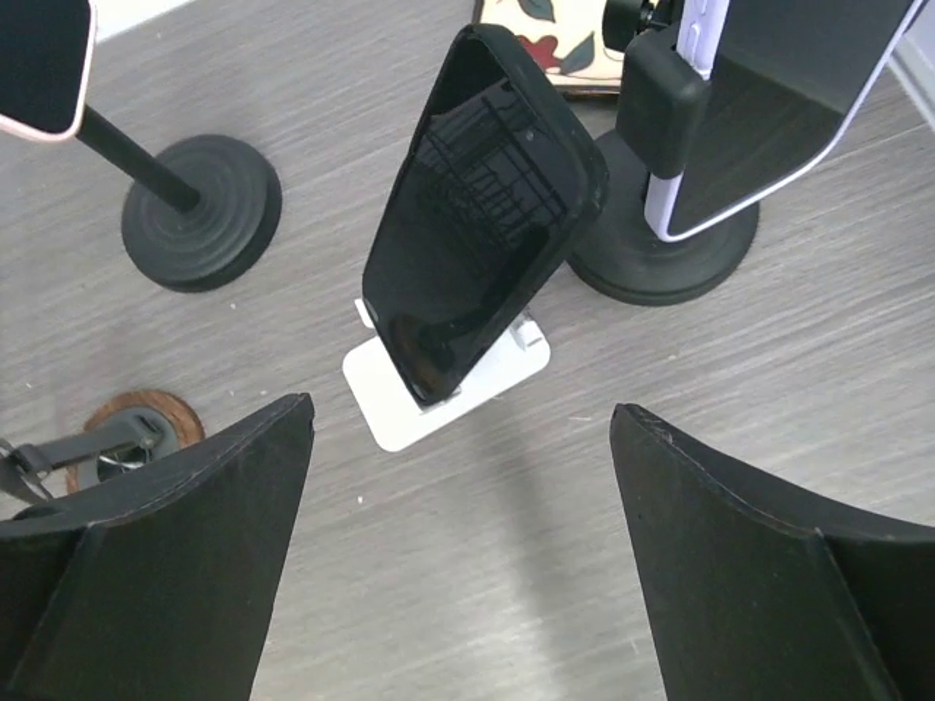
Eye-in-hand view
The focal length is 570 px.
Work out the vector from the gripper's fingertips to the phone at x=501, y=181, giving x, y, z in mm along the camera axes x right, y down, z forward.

(13, -70, 29)

